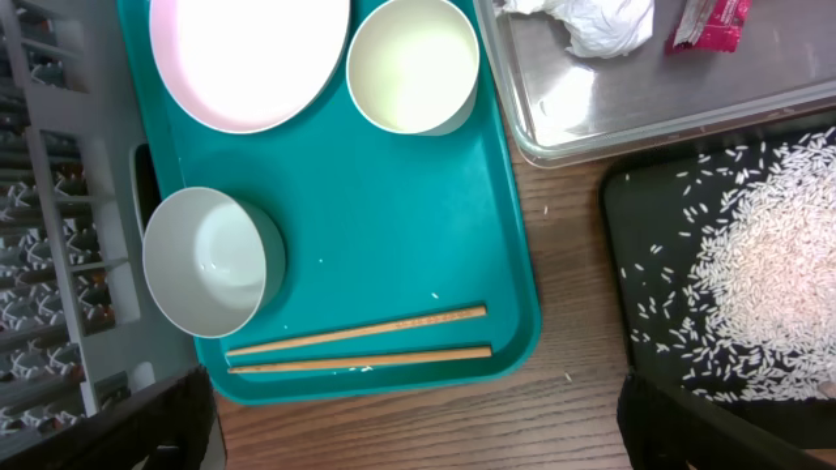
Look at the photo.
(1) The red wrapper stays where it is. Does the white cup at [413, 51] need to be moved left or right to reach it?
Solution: right
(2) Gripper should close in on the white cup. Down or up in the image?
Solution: up
